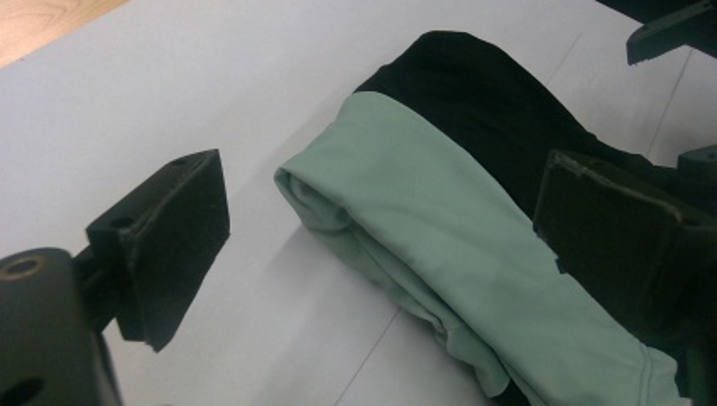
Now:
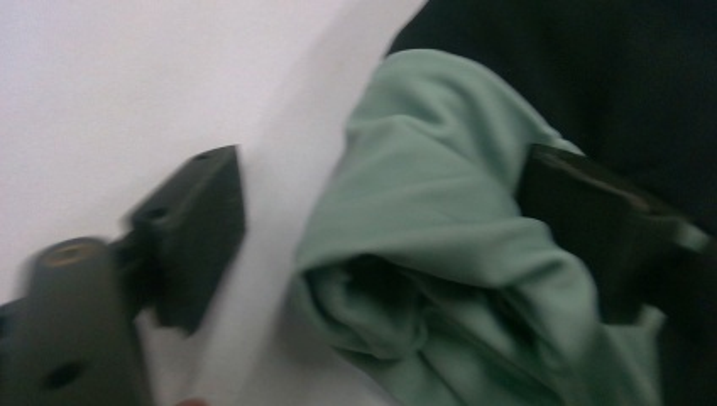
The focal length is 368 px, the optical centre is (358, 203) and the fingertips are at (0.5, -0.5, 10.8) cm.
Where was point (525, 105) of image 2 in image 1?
[435, 128]
